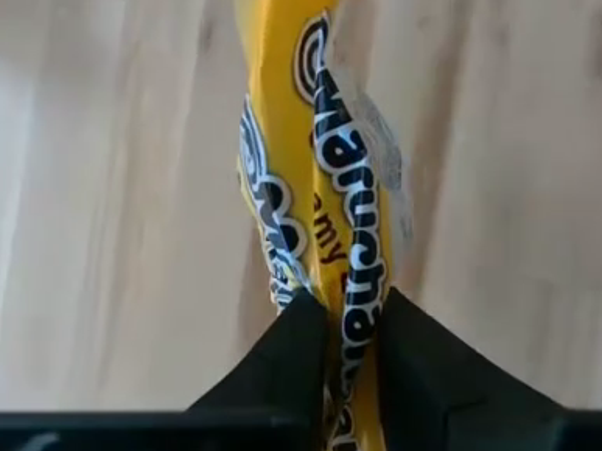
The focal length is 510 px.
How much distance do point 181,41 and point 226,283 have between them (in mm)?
128

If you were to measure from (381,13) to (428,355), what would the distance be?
20.8 cm

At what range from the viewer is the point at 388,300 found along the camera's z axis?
3.81 inches

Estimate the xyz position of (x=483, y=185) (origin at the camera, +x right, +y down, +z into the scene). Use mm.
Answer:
(84, -18, 232)

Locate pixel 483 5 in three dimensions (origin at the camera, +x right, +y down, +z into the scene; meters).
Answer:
(0.085, -0.103, 0.234)

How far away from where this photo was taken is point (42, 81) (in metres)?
0.28

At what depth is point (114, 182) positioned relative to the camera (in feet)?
0.88

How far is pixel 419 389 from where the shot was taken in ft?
0.24

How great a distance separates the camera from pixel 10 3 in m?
0.28

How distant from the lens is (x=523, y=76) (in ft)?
0.75

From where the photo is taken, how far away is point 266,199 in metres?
0.10

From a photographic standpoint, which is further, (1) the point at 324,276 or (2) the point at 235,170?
(2) the point at 235,170

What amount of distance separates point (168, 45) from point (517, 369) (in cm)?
23.4

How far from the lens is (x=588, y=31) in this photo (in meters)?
0.23

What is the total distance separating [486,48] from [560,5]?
38 mm

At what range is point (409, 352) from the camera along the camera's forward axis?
78mm

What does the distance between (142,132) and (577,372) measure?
0.24 m

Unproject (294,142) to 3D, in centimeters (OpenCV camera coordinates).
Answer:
(-0.1, -1.6, 9.6)

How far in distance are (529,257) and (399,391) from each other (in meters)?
0.17

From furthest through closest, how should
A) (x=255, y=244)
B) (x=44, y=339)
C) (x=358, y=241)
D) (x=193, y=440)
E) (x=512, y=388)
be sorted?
1. (x=44, y=339)
2. (x=255, y=244)
3. (x=358, y=241)
4. (x=512, y=388)
5. (x=193, y=440)

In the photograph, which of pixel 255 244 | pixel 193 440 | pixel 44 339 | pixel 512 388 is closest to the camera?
pixel 193 440

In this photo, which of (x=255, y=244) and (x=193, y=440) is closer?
(x=193, y=440)

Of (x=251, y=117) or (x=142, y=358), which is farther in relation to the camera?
(x=142, y=358)
